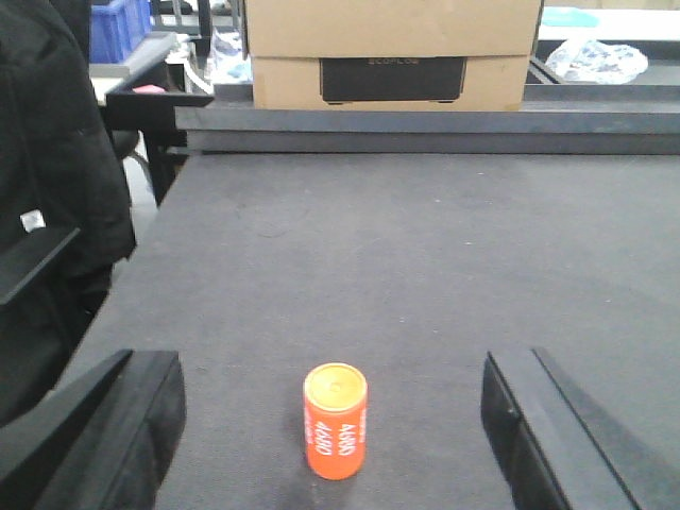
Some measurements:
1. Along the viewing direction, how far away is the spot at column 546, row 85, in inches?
approx. 42.1 inches
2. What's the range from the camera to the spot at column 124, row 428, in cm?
approx. 8.8 centimeters
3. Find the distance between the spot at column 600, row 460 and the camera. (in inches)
approx. 3.1 inches
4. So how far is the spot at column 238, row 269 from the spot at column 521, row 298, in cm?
approx. 32.7 centimeters
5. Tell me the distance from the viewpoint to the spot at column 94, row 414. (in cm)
approx. 9.1 centimeters
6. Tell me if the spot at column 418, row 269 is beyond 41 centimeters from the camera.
yes
